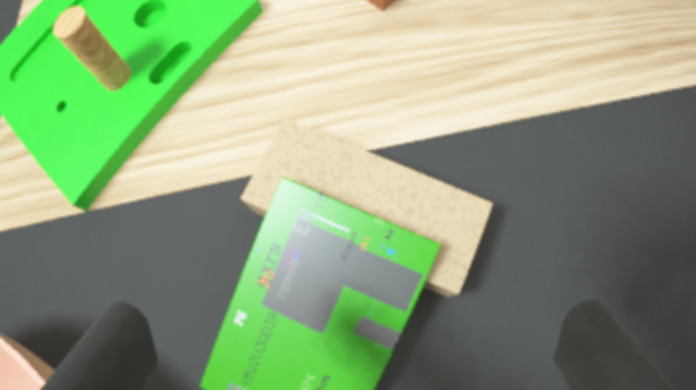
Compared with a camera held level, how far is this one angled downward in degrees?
74
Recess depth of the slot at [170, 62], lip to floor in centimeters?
1
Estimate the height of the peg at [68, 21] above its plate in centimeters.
6
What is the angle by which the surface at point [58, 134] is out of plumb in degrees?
90
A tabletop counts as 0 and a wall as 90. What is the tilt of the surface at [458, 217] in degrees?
0
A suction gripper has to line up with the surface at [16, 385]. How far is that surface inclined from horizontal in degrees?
40
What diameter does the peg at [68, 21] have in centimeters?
2
